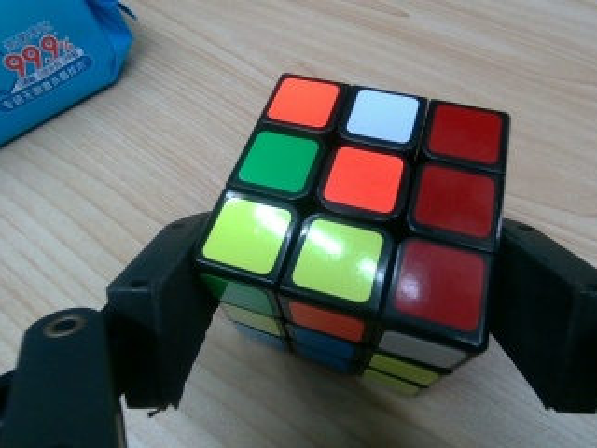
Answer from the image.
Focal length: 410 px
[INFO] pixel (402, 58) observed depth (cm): 18.5
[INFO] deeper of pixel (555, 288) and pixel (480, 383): pixel (480, 383)
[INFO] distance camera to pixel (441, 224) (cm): 7.1
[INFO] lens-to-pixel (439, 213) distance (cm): 7.2
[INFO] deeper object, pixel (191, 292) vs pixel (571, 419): pixel (571, 419)
